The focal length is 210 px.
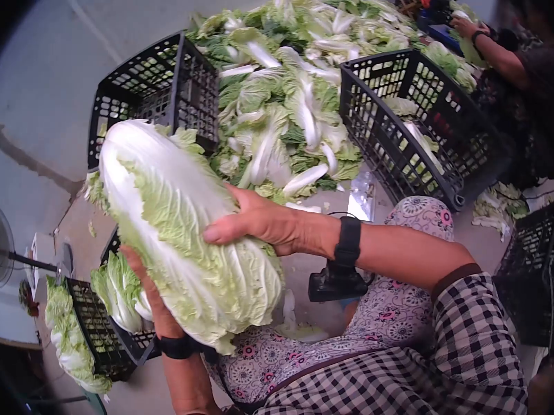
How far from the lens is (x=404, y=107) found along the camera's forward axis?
0.623 meters

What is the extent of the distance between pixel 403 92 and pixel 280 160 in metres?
0.554

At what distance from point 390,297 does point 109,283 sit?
718 millimetres

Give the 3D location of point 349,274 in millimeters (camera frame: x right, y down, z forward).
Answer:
(81, 76, 224)

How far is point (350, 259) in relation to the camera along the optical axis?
0.219 metres

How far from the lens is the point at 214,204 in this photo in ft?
0.662

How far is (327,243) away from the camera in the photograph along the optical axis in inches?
8.76

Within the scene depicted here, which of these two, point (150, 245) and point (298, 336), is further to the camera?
point (298, 336)

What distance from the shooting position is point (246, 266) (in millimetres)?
204

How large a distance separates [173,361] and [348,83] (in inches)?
28.97

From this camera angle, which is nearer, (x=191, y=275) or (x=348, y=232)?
(x=191, y=275)

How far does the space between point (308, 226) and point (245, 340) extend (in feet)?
0.812

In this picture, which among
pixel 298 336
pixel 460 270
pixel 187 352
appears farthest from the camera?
pixel 298 336

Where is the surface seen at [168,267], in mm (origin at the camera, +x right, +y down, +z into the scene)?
(-99, 54, 171)

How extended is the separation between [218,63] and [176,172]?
73.5cm

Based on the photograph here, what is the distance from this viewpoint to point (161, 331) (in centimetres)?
20.3

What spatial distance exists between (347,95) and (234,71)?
16.61 inches

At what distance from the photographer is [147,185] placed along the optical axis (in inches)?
6.56

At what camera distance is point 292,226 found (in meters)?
0.216

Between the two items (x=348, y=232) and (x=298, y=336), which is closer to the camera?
(x=348, y=232)

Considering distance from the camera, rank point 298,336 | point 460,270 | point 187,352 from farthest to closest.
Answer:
point 298,336, point 187,352, point 460,270

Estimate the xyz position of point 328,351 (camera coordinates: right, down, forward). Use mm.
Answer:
(80, 234, 280)

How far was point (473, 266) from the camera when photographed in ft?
0.544
